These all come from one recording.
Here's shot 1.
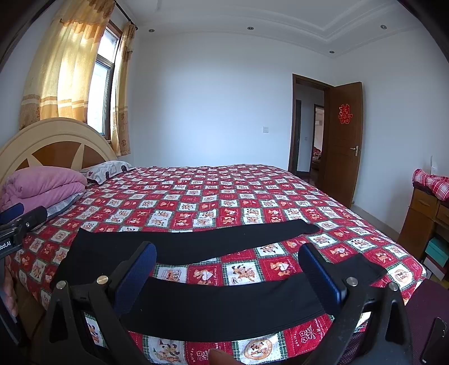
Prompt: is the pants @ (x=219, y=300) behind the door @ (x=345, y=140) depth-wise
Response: no

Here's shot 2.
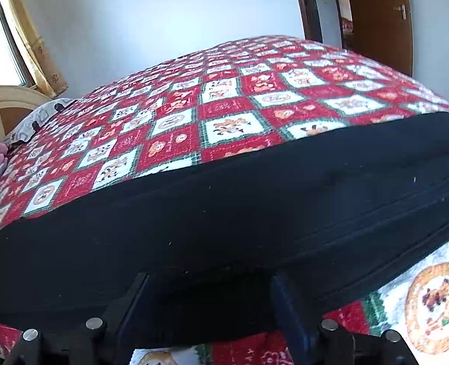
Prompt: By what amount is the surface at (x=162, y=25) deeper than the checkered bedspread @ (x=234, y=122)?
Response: 1.54 metres

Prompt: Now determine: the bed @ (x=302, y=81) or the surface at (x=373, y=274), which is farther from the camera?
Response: the bed @ (x=302, y=81)

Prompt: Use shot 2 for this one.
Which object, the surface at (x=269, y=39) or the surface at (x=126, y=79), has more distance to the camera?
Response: the surface at (x=126, y=79)

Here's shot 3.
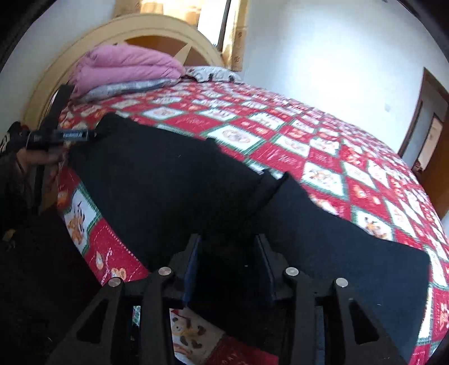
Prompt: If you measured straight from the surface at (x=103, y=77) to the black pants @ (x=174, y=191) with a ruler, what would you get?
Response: 0.66 metres

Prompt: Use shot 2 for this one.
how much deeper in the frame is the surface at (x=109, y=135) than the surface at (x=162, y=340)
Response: 0.36 metres

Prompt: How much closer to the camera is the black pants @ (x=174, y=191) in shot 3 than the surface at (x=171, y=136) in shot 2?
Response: 0.19 metres

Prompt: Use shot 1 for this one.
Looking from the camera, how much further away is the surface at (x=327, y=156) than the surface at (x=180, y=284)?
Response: 2.36 metres

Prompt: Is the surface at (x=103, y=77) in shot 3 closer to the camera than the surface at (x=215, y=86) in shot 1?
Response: yes

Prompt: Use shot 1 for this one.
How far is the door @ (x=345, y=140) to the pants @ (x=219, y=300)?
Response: 2.88 metres

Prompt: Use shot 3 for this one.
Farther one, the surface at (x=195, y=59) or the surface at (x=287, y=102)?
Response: the surface at (x=195, y=59)

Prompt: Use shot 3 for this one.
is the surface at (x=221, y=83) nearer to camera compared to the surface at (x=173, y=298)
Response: no

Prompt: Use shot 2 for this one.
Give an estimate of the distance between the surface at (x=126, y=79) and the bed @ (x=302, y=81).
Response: 1.13 metres

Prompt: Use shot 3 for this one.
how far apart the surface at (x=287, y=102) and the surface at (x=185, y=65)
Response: 0.92 metres

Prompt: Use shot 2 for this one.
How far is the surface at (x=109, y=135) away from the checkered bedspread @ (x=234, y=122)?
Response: 0.32 metres

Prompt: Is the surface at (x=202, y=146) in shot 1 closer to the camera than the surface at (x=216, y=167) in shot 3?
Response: no

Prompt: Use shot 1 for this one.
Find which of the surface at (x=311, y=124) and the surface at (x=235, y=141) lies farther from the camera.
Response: the surface at (x=311, y=124)

